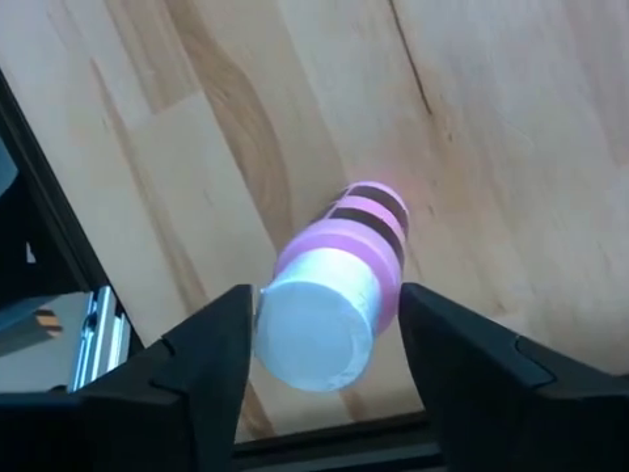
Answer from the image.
For the fingers to point right at the pink bottle at (330,296), the wrist-cam view says move up.
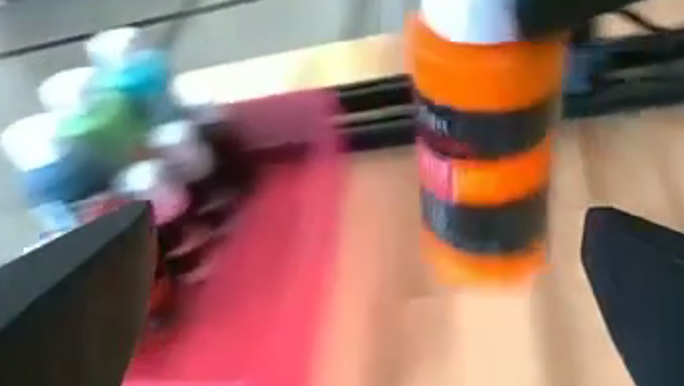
For the fingers to point right at the pink tray at (257,341), the wrist-cam view says move down.
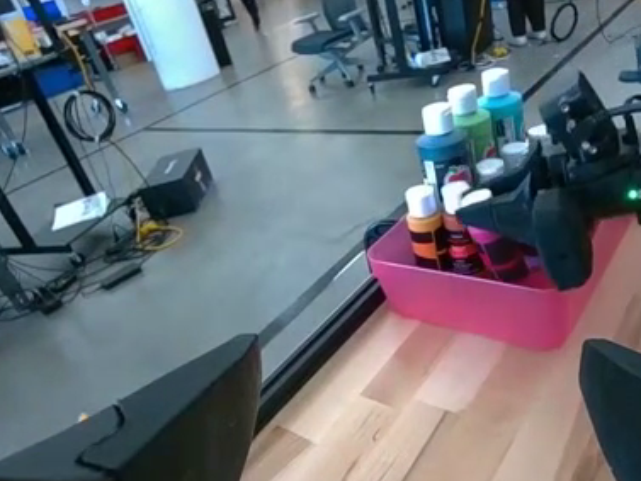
For the fingers to point right at the white cap at (437,114), the wrist-cam view says move up.
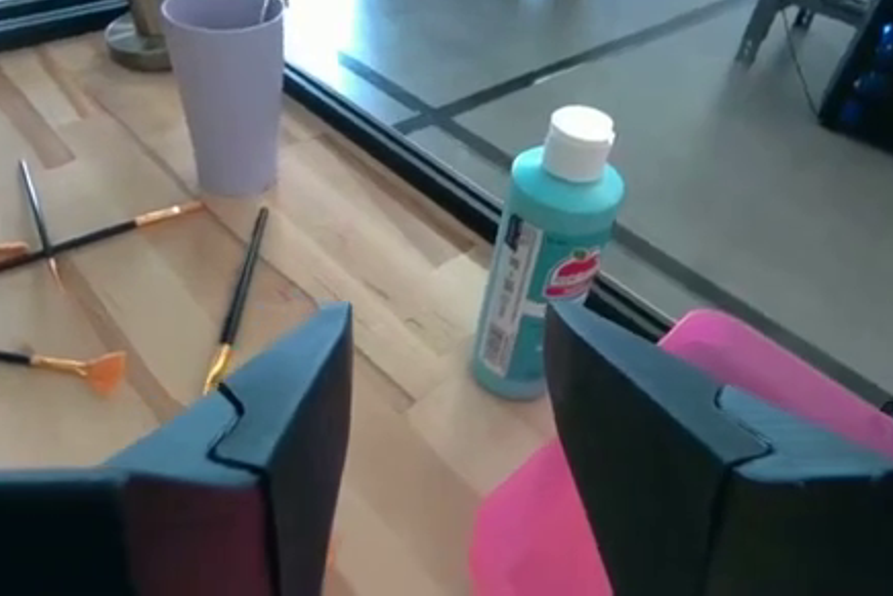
For the fingers to point right at the pink tray at (533,558), the wrist-cam view says move down.
